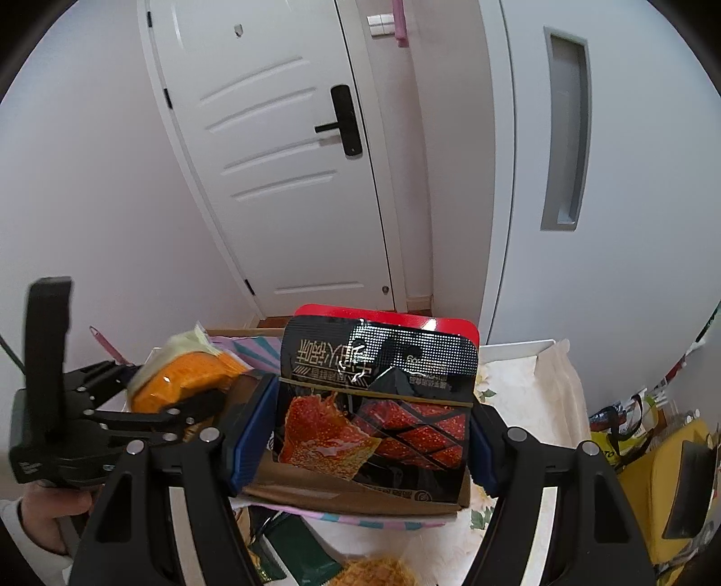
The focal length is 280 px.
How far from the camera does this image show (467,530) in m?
0.19

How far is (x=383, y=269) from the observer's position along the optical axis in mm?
1256

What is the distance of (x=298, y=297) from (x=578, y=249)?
1.34 meters

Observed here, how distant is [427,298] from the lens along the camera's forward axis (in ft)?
4.47

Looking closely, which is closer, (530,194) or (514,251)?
(530,194)

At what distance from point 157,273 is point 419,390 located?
1.13 meters

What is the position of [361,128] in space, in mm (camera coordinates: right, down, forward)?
(3, -619, 813)

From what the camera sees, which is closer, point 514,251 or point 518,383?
point 514,251

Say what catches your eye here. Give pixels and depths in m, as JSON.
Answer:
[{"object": "black packet", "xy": [378, 397], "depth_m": 0.085}]

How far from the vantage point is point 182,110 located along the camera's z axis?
0.73 metres

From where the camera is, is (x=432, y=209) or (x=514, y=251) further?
(x=432, y=209)

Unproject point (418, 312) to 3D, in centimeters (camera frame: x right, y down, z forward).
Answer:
(29.8, 2.4, 141.1)

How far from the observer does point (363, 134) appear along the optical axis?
82.8 centimetres

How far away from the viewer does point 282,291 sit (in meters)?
1.42

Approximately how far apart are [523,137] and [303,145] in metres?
0.91

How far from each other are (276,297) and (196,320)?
47.7 centimetres

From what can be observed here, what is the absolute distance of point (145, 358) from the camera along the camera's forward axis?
30.85 inches

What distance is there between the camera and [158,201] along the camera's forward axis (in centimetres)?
82.7
